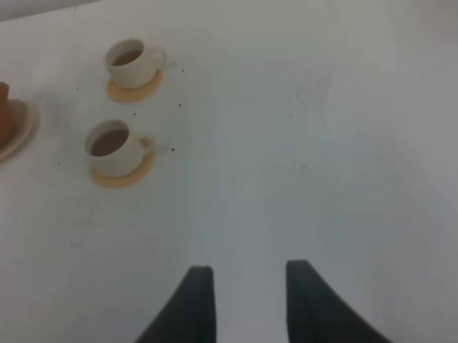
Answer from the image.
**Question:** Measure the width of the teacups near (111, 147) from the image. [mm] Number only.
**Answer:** 65

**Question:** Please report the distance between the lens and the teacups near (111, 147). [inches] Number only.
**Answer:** 20

